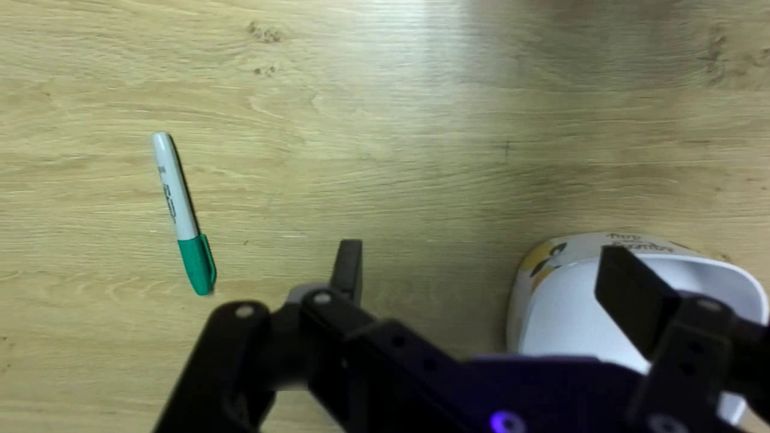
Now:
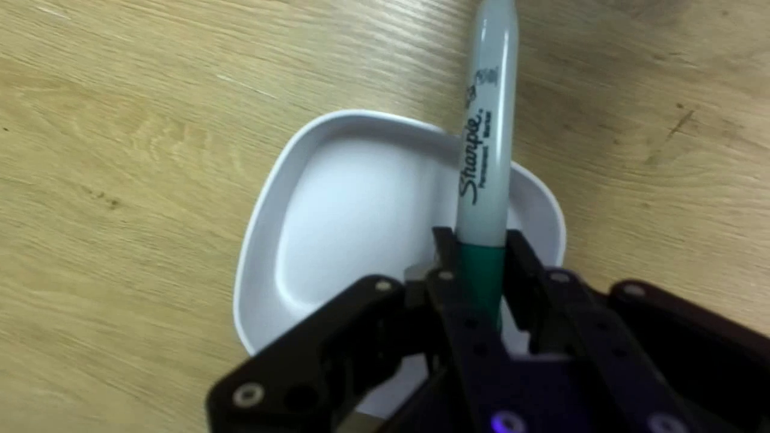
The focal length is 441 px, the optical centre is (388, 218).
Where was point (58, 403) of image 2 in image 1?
out of view
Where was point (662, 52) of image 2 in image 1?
out of view
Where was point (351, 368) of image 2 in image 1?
on the gripper
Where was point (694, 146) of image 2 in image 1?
out of view
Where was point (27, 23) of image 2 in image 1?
[277, 249]
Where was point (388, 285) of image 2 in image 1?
on the gripper
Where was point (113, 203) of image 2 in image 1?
hidden
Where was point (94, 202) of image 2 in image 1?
hidden
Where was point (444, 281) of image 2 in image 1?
on the gripper
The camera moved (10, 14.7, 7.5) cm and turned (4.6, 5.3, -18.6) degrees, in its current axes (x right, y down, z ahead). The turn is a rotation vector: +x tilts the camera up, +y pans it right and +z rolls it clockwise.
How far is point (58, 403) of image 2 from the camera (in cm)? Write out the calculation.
In image 1: out of view, so can't triangulate
Depth by eye ≈ 34.5 cm
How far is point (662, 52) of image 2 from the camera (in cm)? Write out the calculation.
In image 1: out of view, so can't triangulate
Depth by eye ≈ 28.6 cm
